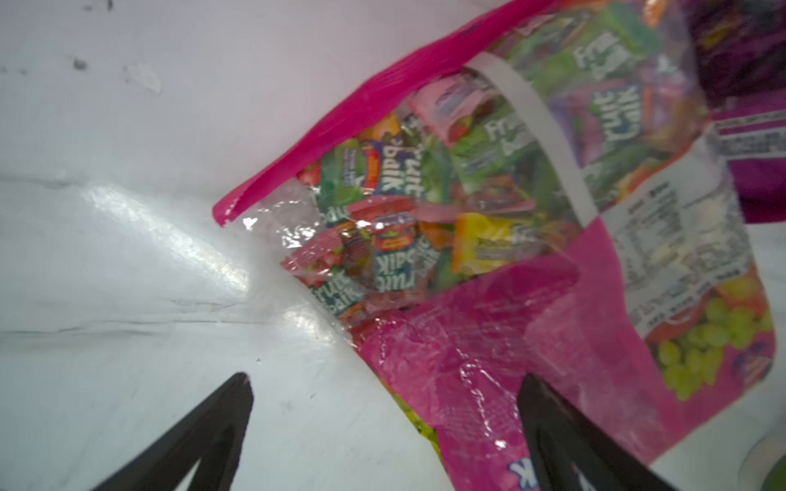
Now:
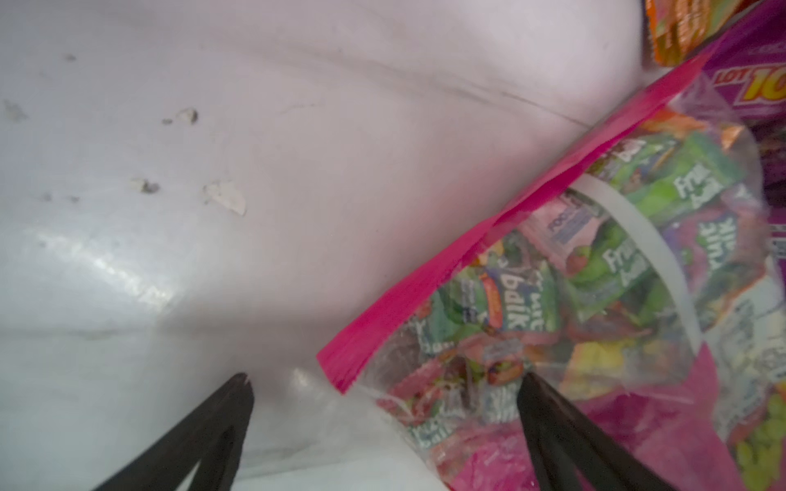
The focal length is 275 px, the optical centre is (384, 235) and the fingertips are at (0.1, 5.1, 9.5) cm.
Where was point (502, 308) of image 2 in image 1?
[379, 173]
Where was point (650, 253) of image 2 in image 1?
[532, 122]
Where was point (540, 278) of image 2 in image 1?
[420, 148]
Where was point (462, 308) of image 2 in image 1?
[344, 174]
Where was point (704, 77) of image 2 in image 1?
out of view
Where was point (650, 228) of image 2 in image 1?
[537, 98]
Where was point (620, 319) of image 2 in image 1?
[511, 195]
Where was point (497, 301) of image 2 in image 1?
[375, 168]
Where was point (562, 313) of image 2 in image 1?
[449, 186]
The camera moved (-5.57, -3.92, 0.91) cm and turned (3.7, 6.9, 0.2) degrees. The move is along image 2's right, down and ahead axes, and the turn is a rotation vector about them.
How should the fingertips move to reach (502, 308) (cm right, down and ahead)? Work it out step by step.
Same point in image 1: (379, 173)
Lens distortion: small
Without the rotation = (379, 173) rotated by (-3.7, -6.9, -0.2) degrees = (346, 191)
Parallax in x = 346 − 502 = -156 px
Pixels from centre = 346 − 384 = -38 px
Depth = (focal length × move right − pixels from centre × move ahead) / parallax = (275 × (-5.57) − (-38) × 0.91) / (-156) = (-1531.75 − (-34.58)) / (-156) = -1497.17 / (-156) = 9.6 cm
Right of the camera ≈ 4.2 cm
Down from the camera ≈ 2.4 cm
From the fingertips = (right, down, depth) − fingertips = (4.2, 2.4, 9.6) − (0.1, 5.1, 9.5) = (4.1, -2.7, 0.1) cm
Would closing now pinch that exact spot? no
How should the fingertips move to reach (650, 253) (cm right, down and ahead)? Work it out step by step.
Same point in image 1: (532, 122)
Lens distortion: small
Without the rotation = (532, 122) rotated by (-3.7, -6.9, -0.2) degrees = (489, 147)
Parallax in x = 489 − 650 = -161 px
Pixels from centre = 489 − 384 = 105 px
Depth = (focal length × move right − pixels from centre × move ahead) / parallax = (275 × (-5.57) − 105 × 0.91) / (-161) = (-1531.75 − 95.55) / (-161) = -1627.3 / (-161) = 10.1 cm
Right of the camera = (x − centre x) × depth / focal length = (650 − 384) × 10.1 / 275 = 9.8 cm
Down from the camera = (y − centre y) × depth / focal length = (253 − 235) × 10.1 / 275 = 0.7 cm
From the fingertips = (right, down, depth) − fingertips = (9.8, 0.7, 10.1) − (0.1, 5.1, 9.5) = (9.7, -4.4, 0.6) cm
Would closing now pinch that exact spot? no
